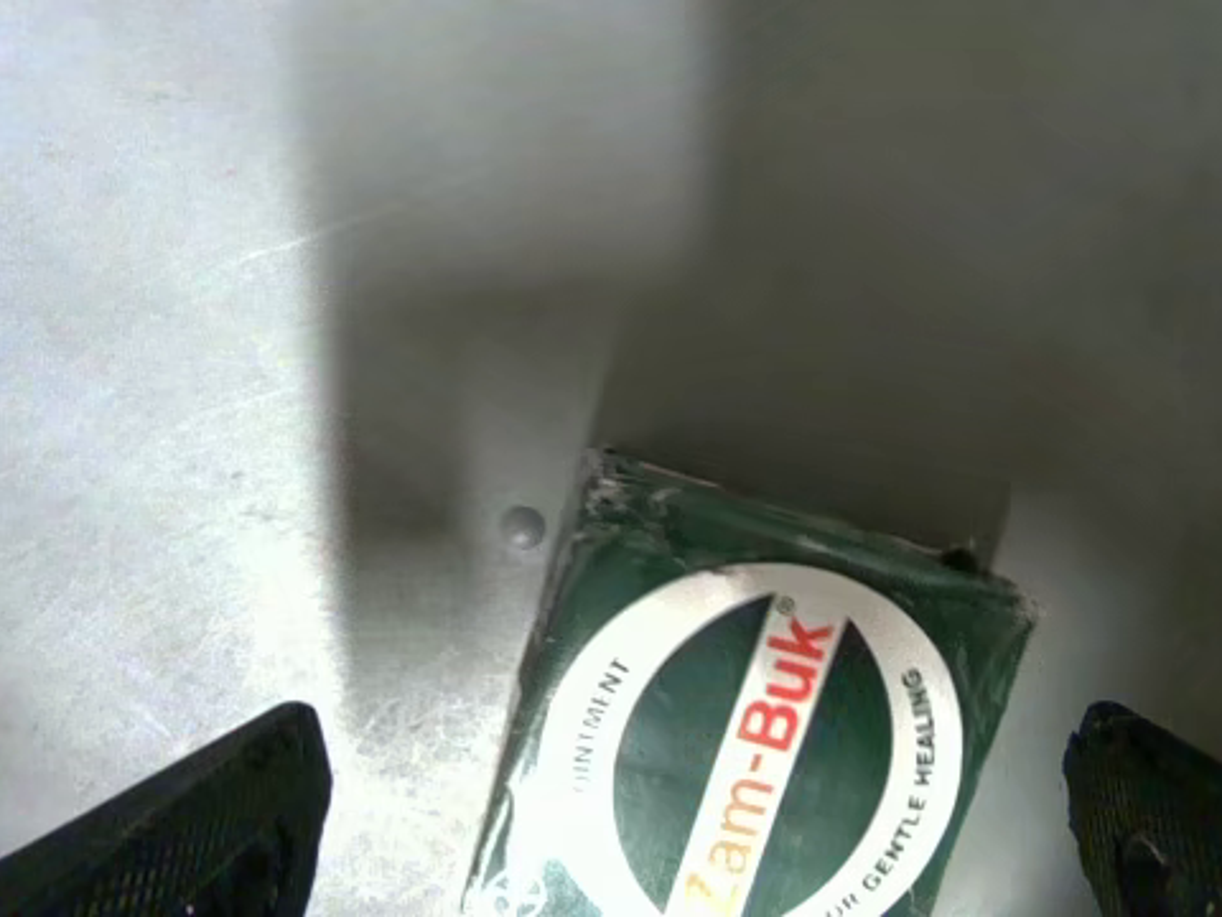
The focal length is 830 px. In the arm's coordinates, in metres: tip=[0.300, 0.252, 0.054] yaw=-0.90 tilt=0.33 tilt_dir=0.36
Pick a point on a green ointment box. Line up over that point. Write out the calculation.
Green ointment box: pixel (772, 661)
Spot straight below the gripper: (673, 701)
Error right in the picture ~ 0.014 m
Error up in the picture ~ 0.006 m
Picture right, in the arm's axes = (cos(yaw), sin(yaw)) = (cos(-0.90), sin(-0.90)) = (0.622, -0.783)
Picture up, in the arm's axes = (-sin(yaw), cos(yaw)) = (0.783, 0.622)
Move = error right * picture right + error up * picture up = 0.014 * (0.622, -0.783) + 0.006 * (0.783, 0.622) = (0.013, -0.007) m
New position = tip + move = (0.300, 0.252) + (0.013, -0.007) = (0.313, 0.245) m
Distance to move = sqrt(0.013**2 + (-0.007)**2) = 0.015 m
Already lined up (within 0.02 m)? 0.015 < 0.02, so yes
